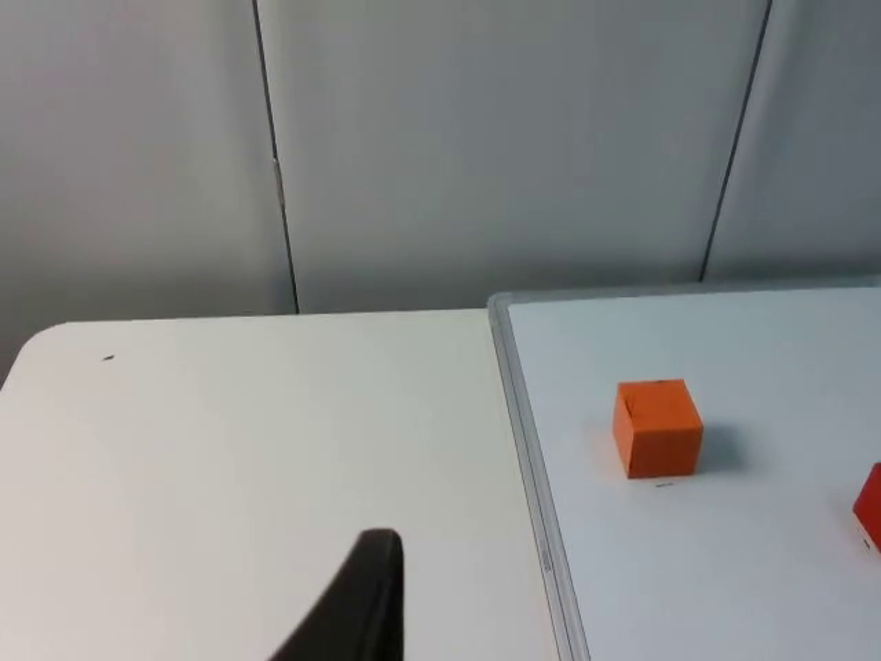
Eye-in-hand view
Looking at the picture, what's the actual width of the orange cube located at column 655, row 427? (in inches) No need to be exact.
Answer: 3
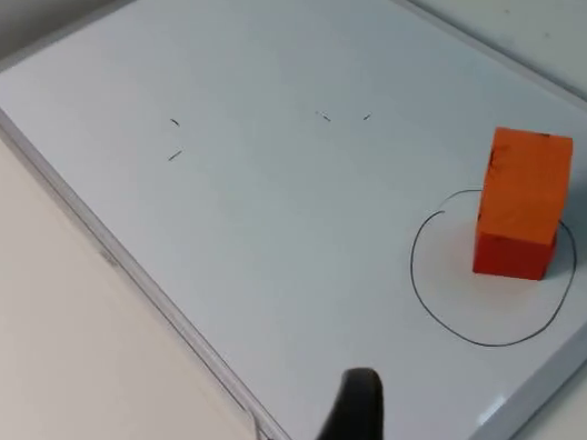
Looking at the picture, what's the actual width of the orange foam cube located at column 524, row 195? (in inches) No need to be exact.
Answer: 2
